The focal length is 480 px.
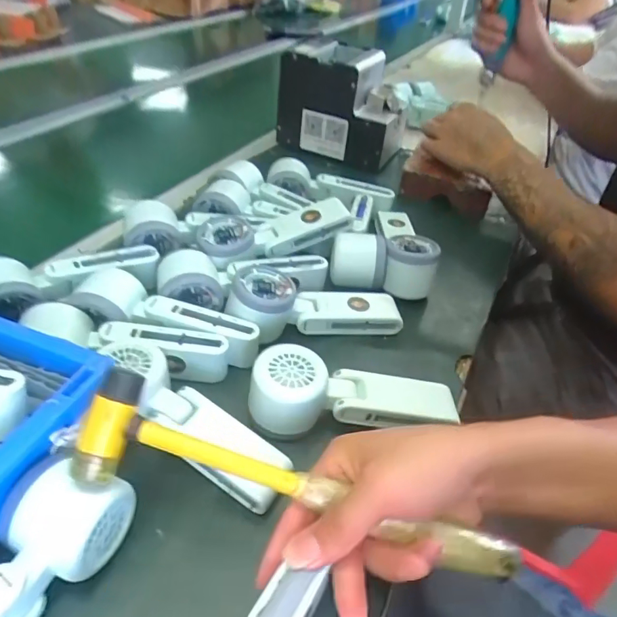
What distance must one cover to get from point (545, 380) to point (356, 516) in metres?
0.52

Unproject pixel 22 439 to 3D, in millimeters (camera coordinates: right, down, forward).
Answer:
(-163, 75, 274)

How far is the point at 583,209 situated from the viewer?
52.2 centimetres

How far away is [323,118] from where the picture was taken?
75.8 centimetres

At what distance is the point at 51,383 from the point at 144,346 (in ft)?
0.24

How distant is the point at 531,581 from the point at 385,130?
618 mm

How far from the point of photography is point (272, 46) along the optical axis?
1.50 m

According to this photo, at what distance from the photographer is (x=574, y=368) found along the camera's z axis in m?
0.68

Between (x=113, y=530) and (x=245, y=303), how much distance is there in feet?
0.65

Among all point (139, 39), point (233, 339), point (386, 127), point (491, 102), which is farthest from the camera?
point (139, 39)

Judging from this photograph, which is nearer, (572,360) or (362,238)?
(362,238)

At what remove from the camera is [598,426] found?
33.2 cm

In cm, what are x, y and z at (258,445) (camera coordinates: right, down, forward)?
(-3.6, 9.9, 34.7)

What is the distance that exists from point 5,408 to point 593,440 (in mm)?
371

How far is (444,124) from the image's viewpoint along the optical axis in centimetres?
66.1

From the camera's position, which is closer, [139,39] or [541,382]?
[541,382]

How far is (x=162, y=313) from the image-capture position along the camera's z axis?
0.41 metres

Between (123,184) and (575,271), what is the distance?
6.397ft

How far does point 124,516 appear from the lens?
297 millimetres

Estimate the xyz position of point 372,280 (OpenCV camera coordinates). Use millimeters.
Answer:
(68, -30, 515)

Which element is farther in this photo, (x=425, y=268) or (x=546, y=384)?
(x=546, y=384)

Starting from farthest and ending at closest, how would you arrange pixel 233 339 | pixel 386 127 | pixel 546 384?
pixel 386 127 → pixel 546 384 → pixel 233 339

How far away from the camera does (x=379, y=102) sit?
0.77 metres
